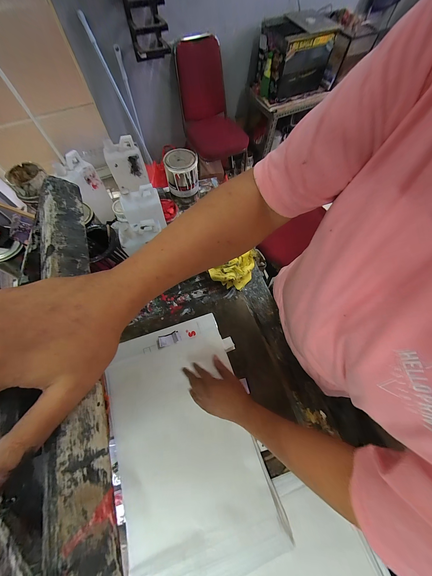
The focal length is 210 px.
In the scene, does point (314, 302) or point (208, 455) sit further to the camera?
point (208, 455)

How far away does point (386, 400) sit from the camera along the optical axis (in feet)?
0.684

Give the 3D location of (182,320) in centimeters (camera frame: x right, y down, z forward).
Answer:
(-9.8, 9.5, 59.8)

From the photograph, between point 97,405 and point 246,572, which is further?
point 246,572

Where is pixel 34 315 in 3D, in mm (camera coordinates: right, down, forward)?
(-132, 20, 150)

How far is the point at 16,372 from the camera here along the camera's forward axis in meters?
0.134

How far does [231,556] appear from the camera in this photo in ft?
1.273

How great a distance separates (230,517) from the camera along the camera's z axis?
41.5 cm

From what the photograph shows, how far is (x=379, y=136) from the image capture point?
187mm

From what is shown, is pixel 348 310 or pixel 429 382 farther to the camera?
pixel 348 310

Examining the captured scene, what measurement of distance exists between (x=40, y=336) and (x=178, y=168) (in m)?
0.649

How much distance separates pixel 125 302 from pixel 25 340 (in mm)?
68

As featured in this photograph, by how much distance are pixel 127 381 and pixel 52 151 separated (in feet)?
7.456

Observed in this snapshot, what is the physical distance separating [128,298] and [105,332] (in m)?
0.033

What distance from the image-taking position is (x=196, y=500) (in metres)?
0.431

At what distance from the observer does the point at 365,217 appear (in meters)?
0.211

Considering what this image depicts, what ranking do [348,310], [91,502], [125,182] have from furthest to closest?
[125,182] → [348,310] → [91,502]

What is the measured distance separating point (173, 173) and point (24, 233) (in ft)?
1.432

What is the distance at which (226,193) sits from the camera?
246mm

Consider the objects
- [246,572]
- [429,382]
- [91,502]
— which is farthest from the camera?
[246,572]

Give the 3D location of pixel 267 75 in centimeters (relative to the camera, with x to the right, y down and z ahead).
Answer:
(40.4, -167.5, 162.0)

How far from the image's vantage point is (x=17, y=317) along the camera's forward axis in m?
0.146

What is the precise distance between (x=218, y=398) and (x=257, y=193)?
396mm
